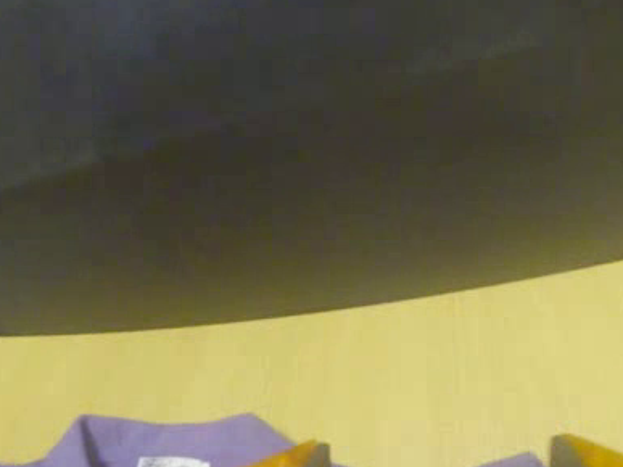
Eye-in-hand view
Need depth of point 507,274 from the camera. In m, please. About 0.322 metres.
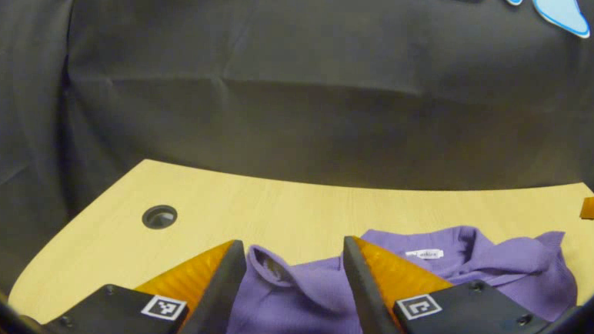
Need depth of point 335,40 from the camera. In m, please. About 0.308 metres.
